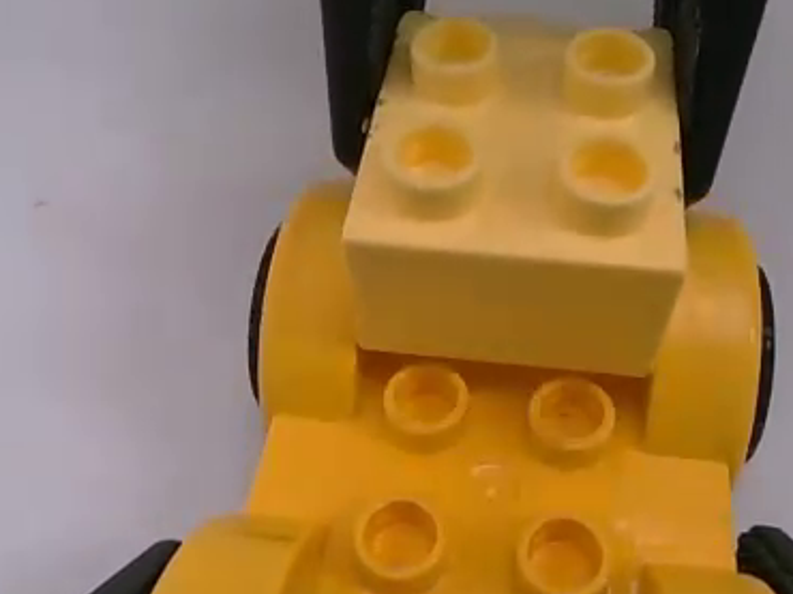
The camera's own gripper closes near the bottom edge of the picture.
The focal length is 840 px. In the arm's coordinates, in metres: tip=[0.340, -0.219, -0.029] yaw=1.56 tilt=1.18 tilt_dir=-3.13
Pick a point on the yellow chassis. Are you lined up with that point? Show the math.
Yellow chassis: pixel (483, 496)
Going straight down, the gripper lands at: (462, 582)
Gap right in the image ~ 0.003 m
Gap up in the image ~ 0.005 m
Image right, in the arm's axes = (cos(yaw), sin(yaw)) = (cos(1.56), sin(1.56)) = (0.011, 1.000)
Image up, in the arm's axes = (-sin(yaw), cos(yaw)) = (-1.000, 0.011)
Move = gap right * image right + gap up * image up = 0.003 * (0.011, 1.000) + 0.005 * (-1.000, 0.011) = (-0.005, 0.003) m
Target = tip + move = (0.340, -0.219) + (-0.005, 0.003) = (0.335, -0.216) m
Distance to move = sqrt((-0.005)**2 + 0.003**2) = 0.006 m
Lined up (within 0.02 m)? 0.006 < 0.02, so yes
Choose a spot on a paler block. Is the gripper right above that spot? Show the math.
Paler block: pixel (515, 299)
Going straight down, the gripper lands at: (462, 582)
Gap right in the image ~ 0.007 m
Gap up in the image ~ 0.016 m
Image right, in the arm's axes = (cos(yaw), sin(yaw)) = (cos(1.56), sin(1.56)) = (0.011, 1.000)
Image up, in the arm's axes = (-sin(yaw), cos(yaw)) = (-1.000, 0.011)
Move = gap right * image right + gap up * image up = 0.007 * (0.011, 1.000) + 0.016 * (-1.000, 0.011) = (-0.016, 0.007) m
Target = tip + move = (0.340, -0.219) + (-0.016, 0.007) = (0.324, -0.212) m
Distance to move = sqrt((-0.016)**2 + 0.007**2) = 0.017 m
Lined up (within 0.02 m)? 0.017 < 0.02, so yes
